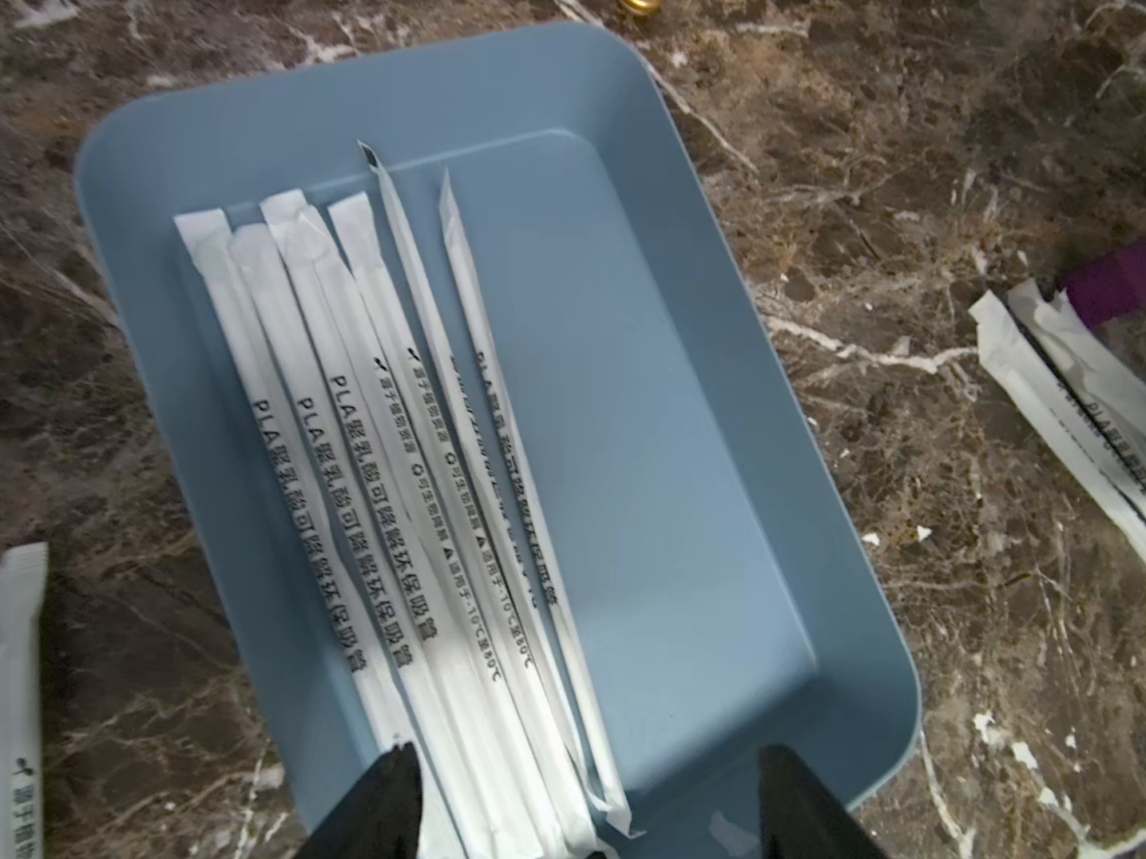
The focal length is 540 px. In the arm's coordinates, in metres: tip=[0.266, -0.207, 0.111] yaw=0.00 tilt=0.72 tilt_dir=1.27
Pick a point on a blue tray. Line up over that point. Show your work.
Blue tray: at (693, 499)
Spot straight below the gripper: (509, 681)
Gap right in the image ≈ 0.074 m
Gap up in the image ≈ 0.061 m
Image right, in the arm's axes = (cos(yaw), sin(yaw)) = (cos(0.00), sin(0.00)) = (1.000, 0.000)
Image up, in the arm's axes = (-sin(yaw), cos(yaw)) = (0.000, 1.000)
Move = gap right · image right + gap up · image up = 0.074 · (1.000, 0.000) + 0.061 · (0.000, 1.000) = (0.074, 0.061) m
Target = tip + move = (0.266, -0.207) + (0.074, 0.061) = (0.340, -0.146) m
Distance to move = √(0.074² + 0.061²) = 0.096 m
Lined up already (within 0.02 m)? 0.096 ≥ 0.02, so no
